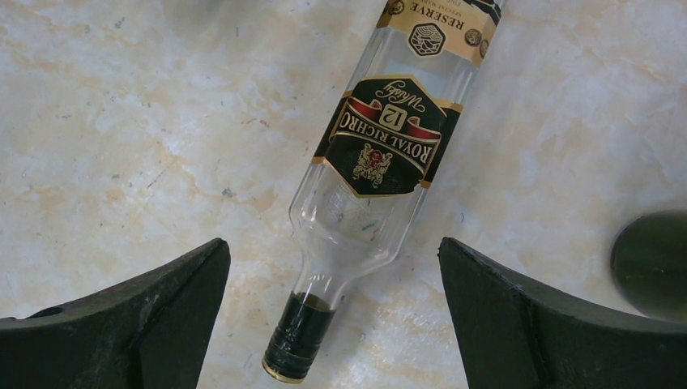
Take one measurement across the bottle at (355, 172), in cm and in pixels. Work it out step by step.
Physical span ≈ 6.3 cm
Edges: (314, 153), (421, 204)
Span in pixels = √((421 − 314)² + (204 − 153)²) = 119 px
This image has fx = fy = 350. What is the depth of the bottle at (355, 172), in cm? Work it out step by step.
Distance from the camera = focal length × physical span ÷ span in pixels = 350 × 6.3 ÷ 119 = 18.5 cm
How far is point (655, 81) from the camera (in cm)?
24.3
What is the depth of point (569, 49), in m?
0.25
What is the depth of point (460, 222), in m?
0.24
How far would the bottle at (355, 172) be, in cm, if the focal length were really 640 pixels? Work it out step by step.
Distance from the camera = focal length × physical span ÷ span in pixels = 640 × 6.3 ÷ 119 = 33.9 cm
